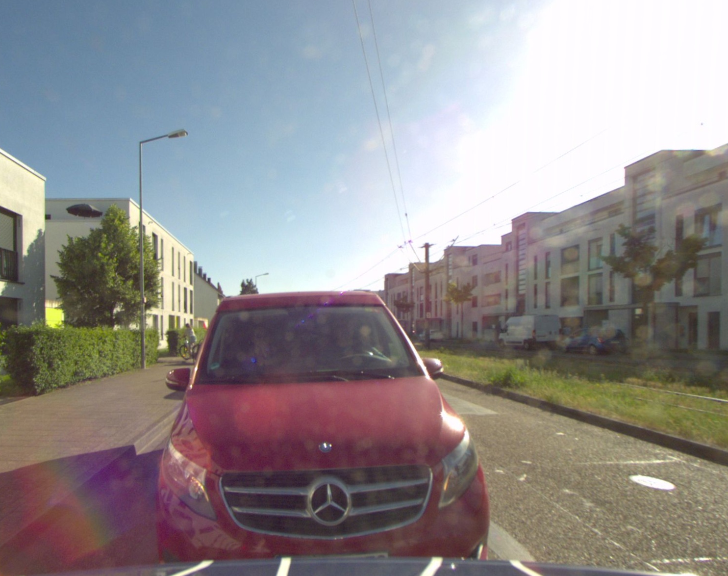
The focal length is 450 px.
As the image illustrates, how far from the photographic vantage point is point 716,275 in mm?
30461

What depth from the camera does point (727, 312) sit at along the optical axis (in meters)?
29.4

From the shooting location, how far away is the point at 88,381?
1100 cm

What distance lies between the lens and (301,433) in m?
2.38

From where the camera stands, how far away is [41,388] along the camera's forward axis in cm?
852

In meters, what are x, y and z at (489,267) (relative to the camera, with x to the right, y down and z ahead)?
(15.13, -2.28, 61.81)

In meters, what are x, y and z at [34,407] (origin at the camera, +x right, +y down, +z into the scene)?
(-6.52, 2.33, 7.60)

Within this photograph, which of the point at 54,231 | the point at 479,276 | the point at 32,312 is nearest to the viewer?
the point at 32,312

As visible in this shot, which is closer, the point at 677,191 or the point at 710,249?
the point at 710,249

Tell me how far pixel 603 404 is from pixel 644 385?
222 inches

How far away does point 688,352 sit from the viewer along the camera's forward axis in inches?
1097

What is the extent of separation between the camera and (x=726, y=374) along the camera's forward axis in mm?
17273

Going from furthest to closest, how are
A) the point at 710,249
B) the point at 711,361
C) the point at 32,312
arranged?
the point at 710,249 > the point at 711,361 > the point at 32,312

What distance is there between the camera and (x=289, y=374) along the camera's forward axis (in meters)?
5.55

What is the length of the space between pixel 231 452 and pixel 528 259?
50.2 meters

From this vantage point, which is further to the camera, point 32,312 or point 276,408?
point 32,312

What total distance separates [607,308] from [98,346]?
32.5 meters

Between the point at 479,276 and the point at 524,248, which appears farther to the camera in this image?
the point at 479,276

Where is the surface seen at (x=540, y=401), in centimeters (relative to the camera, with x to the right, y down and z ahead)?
(315, 214, 879)

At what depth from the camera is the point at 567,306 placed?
43141 millimetres

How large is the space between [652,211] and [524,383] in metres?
32.7

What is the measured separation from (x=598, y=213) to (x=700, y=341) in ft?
53.0

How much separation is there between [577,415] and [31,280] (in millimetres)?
16459
